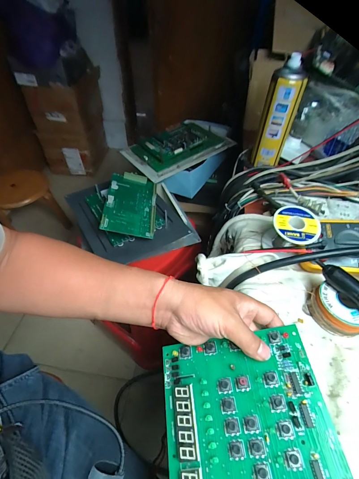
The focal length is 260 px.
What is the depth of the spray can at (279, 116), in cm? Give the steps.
Edges: (297, 52), (260, 166)
Physical size: about 25.4 cm
Apparent size = sqrt((297 - 260)^2 + (166 - 52)^2) = 120 px
Depth = focal length * physical size / apparent size = 260 * 25.4 / 120 = 55.0 cm
